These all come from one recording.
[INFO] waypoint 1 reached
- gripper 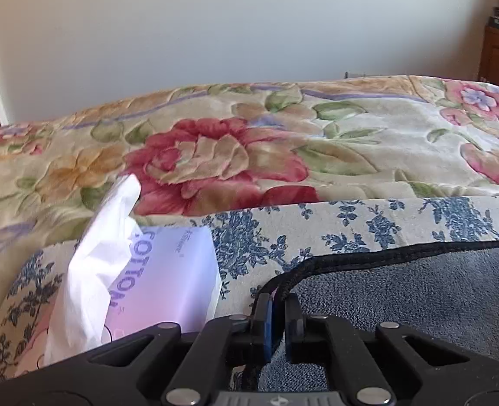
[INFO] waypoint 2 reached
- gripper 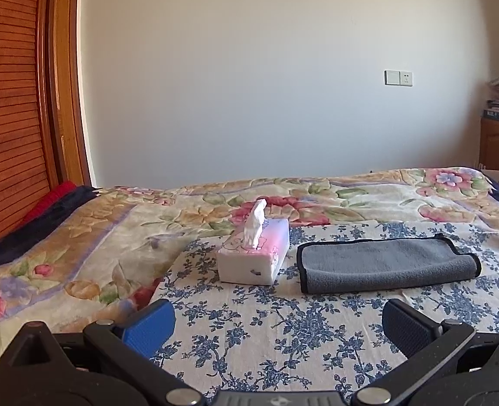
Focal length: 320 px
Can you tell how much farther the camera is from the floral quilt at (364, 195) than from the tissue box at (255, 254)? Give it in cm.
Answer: About 42.3 centimetres.
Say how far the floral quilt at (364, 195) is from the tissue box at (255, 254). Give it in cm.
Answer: About 53.2 centimetres.
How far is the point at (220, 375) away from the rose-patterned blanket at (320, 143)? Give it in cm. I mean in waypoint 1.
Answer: About 38.5 centimetres.
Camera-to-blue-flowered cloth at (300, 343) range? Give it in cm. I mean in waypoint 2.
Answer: About 31.9 centimetres.
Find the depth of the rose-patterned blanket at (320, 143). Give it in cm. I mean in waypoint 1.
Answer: About 41.9 centimetres.
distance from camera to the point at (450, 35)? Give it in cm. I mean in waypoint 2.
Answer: About 135.0 centimetres.
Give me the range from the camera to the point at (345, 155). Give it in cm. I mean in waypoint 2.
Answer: About 162.8 centimetres.
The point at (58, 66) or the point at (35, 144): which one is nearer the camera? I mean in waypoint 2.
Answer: The point at (35, 144).
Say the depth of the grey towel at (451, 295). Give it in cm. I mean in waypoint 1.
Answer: About 17.2 centimetres.
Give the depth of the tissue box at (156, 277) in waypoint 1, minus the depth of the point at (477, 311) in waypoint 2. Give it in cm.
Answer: -15.9 centimetres.
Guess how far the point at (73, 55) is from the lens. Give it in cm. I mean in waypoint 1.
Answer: About 110.3 centimetres.
